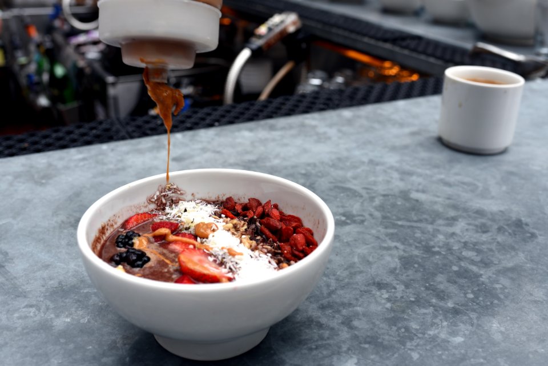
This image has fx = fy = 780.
The acai smoothie bowl at [207, 256] from the white ceramic bowl at [207, 304], distance? -> 57 mm.
Work out how far the spot at pixel [131, 31] is from the red strawberry slice at [201, 266]. -> 157 mm.
Checking: how far is the red strawberry slice at [201, 266] from my camera right now? -> 448 mm.
Which sits closer to the camera, the spot at pixel [265, 229] or the white ceramic bowl at [207, 304], in this frame? -> The white ceramic bowl at [207, 304].
What is the distance between the camera and the spot at pixel [158, 3]? -> 483 mm.
